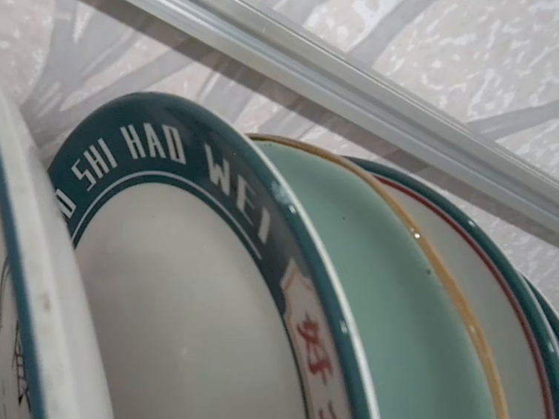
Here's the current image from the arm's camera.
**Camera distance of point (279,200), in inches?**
It's roughly 4.8 in from the lens.

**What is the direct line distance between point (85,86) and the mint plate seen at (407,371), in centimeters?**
Approximately 26.7 cm.

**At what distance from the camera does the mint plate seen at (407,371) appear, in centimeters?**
The mint plate seen at (407,371) sits about 15.8 cm away.

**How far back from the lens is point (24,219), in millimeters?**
66 mm, roughly.

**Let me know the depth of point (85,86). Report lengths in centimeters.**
It's about 32.7 cm away.

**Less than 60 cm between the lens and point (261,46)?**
yes

